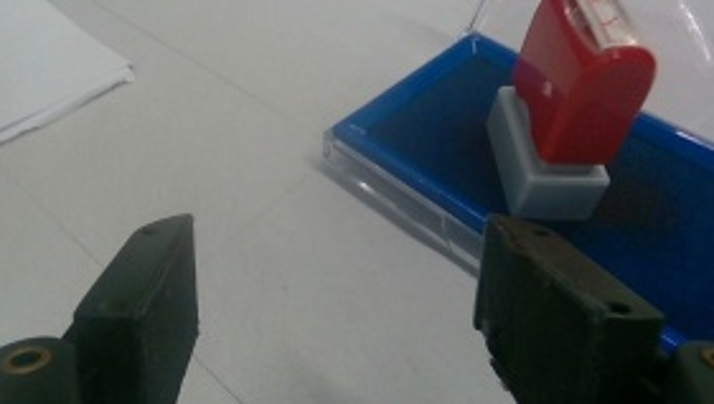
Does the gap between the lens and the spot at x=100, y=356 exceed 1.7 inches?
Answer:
yes
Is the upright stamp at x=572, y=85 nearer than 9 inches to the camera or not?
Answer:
yes
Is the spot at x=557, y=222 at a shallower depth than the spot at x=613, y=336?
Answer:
no
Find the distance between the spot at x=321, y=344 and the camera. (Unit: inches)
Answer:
roughly 6.1 inches
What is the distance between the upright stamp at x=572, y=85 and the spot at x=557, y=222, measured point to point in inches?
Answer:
roughly 1.7 inches
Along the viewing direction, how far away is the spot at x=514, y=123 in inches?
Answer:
roughly 7.0 inches
